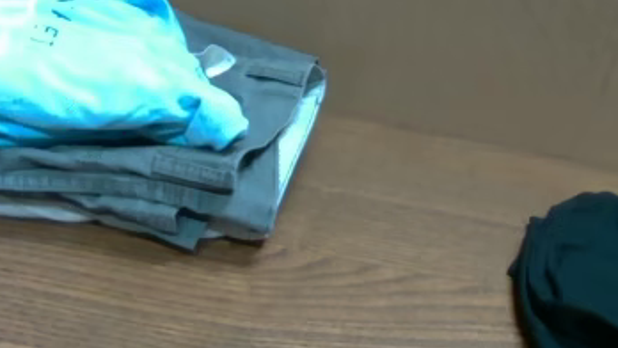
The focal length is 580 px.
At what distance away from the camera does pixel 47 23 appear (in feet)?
1.343

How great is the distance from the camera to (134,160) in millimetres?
347

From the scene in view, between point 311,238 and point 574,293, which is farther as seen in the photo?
point 311,238

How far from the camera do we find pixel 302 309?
1.160 feet

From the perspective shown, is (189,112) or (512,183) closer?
(189,112)

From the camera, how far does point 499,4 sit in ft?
1.758

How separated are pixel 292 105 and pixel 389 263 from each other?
0.460 ft

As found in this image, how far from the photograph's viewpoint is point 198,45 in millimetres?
516

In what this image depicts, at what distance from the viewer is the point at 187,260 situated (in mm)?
380

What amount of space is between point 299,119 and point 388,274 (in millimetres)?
138

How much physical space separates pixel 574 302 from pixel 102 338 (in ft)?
0.915

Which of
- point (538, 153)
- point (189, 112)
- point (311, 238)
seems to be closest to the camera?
point (189, 112)

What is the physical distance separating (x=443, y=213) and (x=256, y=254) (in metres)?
0.169

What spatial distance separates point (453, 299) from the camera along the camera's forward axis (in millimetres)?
382

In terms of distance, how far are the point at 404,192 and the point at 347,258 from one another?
0.378ft

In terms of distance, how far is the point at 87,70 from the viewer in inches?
14.06

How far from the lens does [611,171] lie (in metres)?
0.602

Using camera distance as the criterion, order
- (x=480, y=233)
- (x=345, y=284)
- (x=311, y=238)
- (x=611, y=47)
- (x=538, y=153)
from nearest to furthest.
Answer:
(x=345, y=284) → (x=311, y=238) → (x=480, y=233) → (x=611, y=47) → (x=538, y=153)

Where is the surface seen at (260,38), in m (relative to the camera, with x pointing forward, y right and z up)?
(0.591, -0.047, 0.136)

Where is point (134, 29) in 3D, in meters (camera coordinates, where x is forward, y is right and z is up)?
(0.427, -0.123, 0.103)

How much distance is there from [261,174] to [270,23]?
256 mm

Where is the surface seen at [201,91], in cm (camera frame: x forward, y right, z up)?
(34.9, -6.2, 4.8)

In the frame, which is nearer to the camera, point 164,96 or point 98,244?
point 164,96
